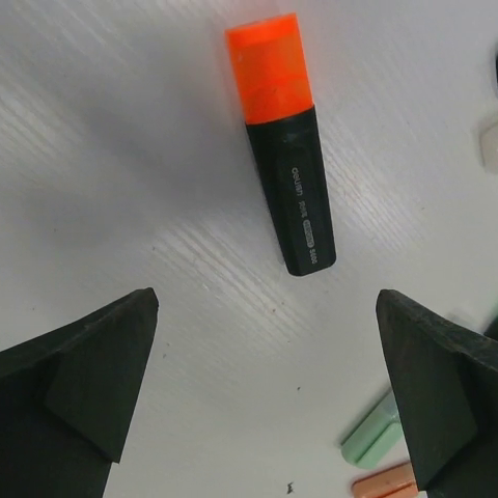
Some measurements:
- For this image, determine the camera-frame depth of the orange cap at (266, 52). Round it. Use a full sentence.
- The distance from the camera to the orange cap at (266, 52) is 5 inches.
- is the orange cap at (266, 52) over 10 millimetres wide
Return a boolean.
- true
